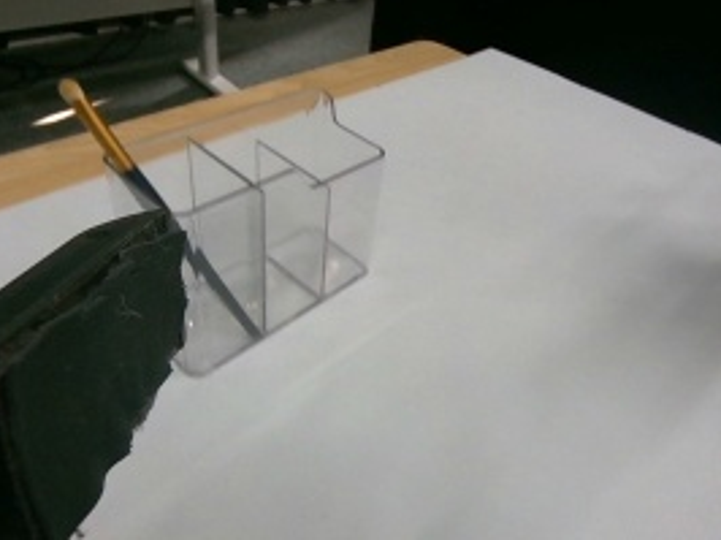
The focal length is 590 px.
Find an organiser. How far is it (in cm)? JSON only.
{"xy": [269, 188], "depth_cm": 26.4}
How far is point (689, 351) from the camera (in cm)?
35.4
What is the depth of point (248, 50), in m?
2.158
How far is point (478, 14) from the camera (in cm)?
152.6
